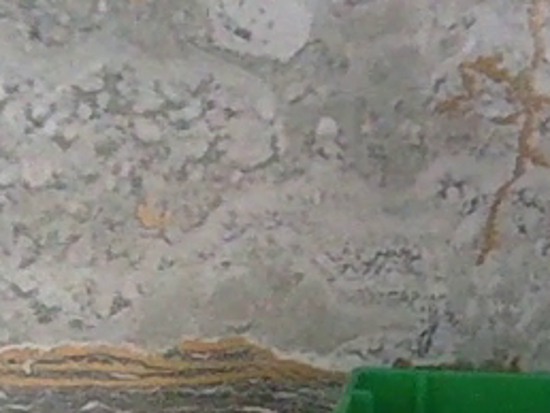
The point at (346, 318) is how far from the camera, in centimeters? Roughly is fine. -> 9 centimeters
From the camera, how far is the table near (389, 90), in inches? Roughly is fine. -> 3 inches
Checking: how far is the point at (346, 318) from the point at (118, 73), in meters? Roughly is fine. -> 0.03 meters
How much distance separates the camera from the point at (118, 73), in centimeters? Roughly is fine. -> 9 centimeters
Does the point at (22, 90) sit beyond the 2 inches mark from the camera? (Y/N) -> Y
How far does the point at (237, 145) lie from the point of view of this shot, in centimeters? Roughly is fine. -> 9 centimeters
